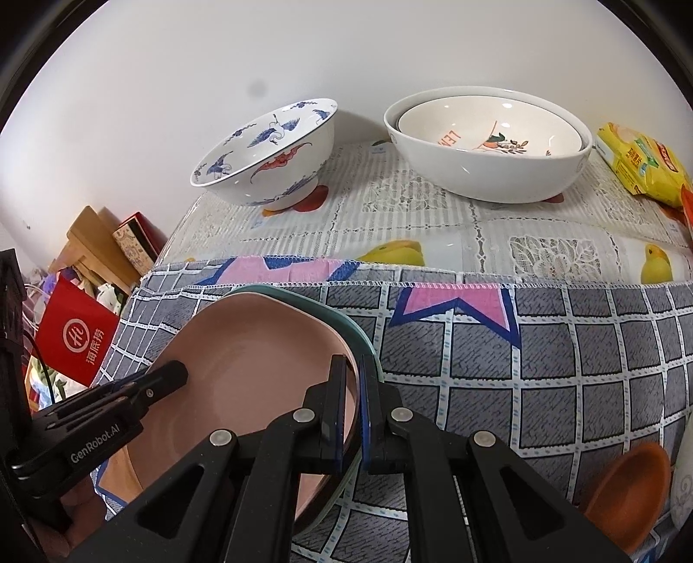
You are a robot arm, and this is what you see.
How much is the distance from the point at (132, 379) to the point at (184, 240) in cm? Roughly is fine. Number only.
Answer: 26
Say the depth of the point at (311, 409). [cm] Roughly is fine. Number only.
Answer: 8
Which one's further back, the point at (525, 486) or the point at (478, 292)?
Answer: point at (478, 292)
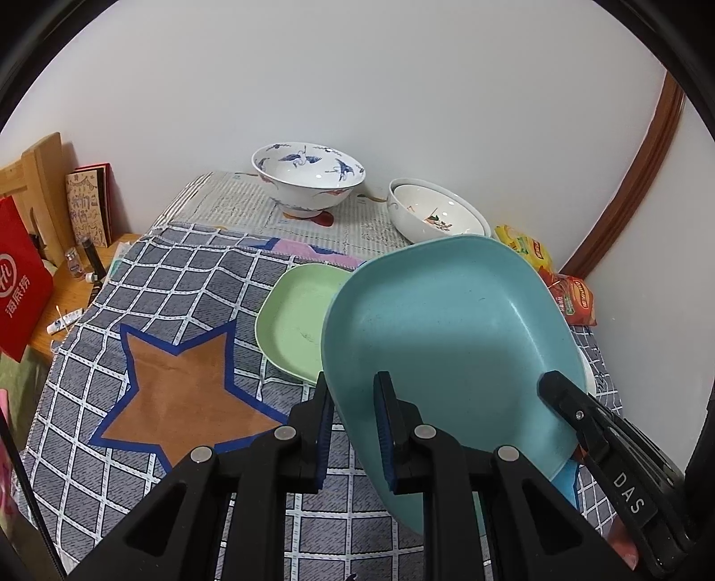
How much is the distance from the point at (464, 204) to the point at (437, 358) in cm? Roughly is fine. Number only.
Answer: 45
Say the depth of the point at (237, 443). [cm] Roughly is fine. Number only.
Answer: 20
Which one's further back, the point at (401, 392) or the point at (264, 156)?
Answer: point at (264, 156)
